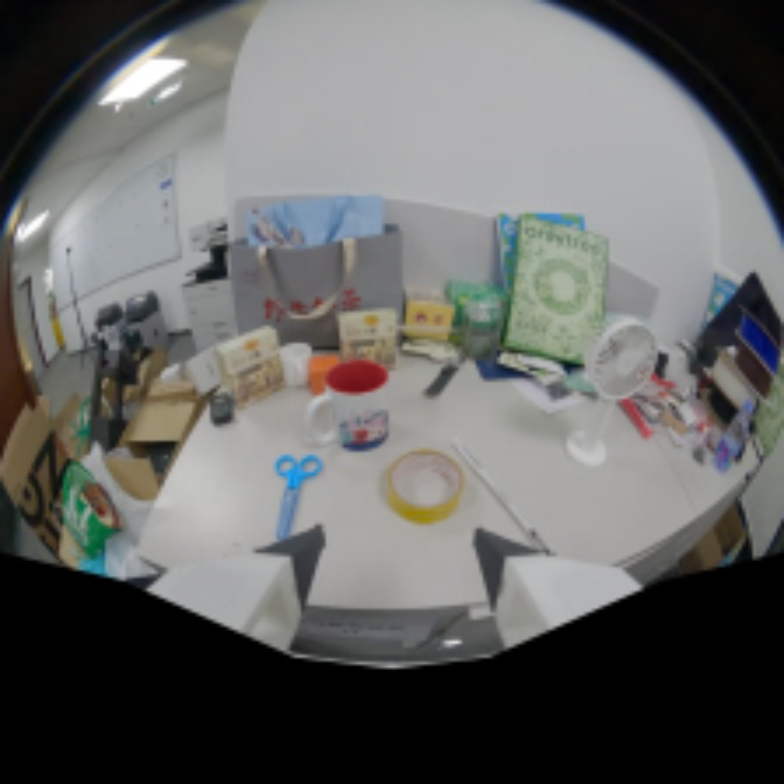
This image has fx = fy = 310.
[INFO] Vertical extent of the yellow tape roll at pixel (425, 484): 32 millimeters
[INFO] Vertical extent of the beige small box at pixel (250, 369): 112 millimeters
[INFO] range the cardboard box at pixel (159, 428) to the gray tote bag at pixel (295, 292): 1285 millimeters
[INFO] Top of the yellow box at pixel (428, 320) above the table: 103 millimeters
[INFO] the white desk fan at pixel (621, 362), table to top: 201 millimeters
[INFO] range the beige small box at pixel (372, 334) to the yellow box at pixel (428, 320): 139 millimeters
